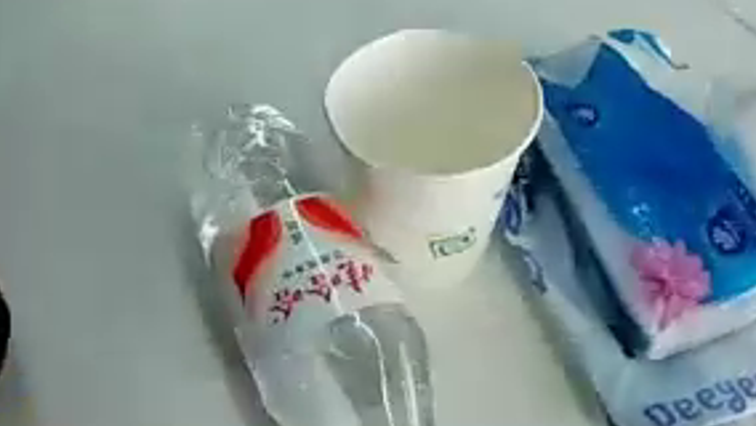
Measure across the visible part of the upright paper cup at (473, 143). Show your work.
Real size ~ 6.7 cm
Edges: (358, 175), (538, 126)
Size in the image = sqrt((538 - 358)**2 + (175 - 126)**2) = 187 px
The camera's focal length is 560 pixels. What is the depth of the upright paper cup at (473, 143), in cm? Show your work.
Distance = focal length * real size / size in the image = 560 * 6.7 / 187 = 20.1 cm
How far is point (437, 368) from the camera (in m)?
0.22
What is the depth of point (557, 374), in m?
0.22
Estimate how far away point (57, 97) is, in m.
0.32
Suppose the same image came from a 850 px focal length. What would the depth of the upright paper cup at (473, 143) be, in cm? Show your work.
Distance = focal length * real size / size in the image = 850 * 6.7 / 187 = 30.5 cm
